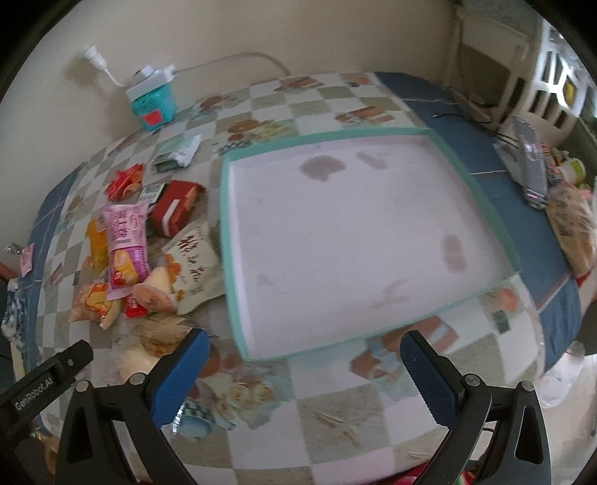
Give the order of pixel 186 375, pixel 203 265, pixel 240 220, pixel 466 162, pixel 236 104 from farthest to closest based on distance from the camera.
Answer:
1. pixel 236 104
2. pixel 466 162
3. pixel 240 220
4. pixel 203 265
5. pixel 186 375

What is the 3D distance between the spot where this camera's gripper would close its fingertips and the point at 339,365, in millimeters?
72

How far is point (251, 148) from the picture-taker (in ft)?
0.82

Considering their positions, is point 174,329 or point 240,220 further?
point 240,220

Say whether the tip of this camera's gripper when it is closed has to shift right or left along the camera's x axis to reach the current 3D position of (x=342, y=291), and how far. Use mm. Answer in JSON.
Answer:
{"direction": "right", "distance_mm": 34}

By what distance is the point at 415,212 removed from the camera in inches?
9.01

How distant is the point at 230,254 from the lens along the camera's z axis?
0.20 meters

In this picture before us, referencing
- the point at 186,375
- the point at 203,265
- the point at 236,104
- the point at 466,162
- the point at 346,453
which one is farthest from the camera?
the point at 236,104

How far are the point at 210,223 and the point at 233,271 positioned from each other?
0.09m

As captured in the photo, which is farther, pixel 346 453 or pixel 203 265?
pixel 203 265

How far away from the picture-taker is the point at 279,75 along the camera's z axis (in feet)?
1.32

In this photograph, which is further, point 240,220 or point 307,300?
point 240,220

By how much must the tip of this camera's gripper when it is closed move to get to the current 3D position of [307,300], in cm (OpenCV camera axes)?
(0.3, -0.3, 6.9)

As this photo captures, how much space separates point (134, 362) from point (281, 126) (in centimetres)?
35.6

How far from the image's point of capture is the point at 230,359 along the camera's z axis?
18.3 centimetres

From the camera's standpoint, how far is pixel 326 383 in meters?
0.17

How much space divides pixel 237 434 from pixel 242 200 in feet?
0.79

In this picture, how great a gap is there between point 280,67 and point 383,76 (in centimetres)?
25.0

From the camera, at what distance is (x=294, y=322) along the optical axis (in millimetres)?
192

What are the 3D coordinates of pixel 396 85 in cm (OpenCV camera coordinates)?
(21.5, -40.3, 37.4)

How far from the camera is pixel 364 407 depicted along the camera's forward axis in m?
0.15

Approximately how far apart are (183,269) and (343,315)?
0.509 ft

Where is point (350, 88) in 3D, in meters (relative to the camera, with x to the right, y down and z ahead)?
(0.097, -0.355, 0.362)

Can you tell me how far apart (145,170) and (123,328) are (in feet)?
0.88

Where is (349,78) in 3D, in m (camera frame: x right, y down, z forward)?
(0.104, -0.409, 0.380)

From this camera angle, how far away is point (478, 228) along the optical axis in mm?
215

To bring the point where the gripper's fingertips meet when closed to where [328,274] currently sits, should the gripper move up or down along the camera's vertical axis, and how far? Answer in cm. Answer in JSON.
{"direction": "up", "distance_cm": 2.6}
